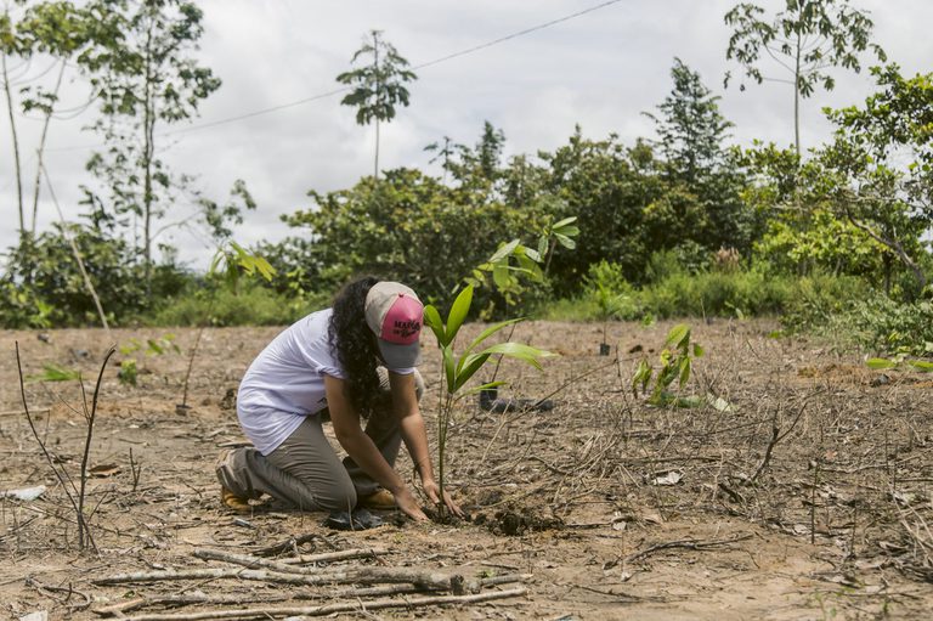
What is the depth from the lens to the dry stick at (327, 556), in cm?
279.7
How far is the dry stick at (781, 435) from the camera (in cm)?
330.9
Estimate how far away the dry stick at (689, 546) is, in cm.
281.4
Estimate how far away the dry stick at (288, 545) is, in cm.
292.6
